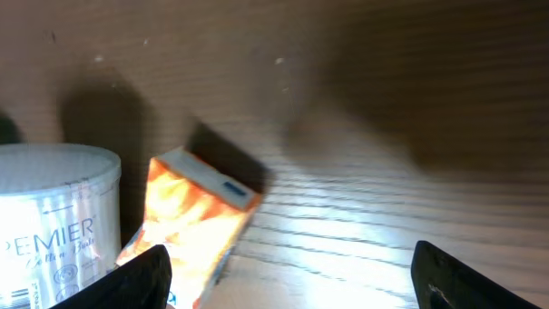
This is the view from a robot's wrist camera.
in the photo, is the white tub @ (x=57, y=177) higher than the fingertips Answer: yep
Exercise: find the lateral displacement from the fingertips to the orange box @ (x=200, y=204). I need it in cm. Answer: 4 to the left
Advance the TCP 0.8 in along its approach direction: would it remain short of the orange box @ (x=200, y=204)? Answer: yep
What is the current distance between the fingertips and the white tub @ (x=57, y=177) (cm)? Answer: 12
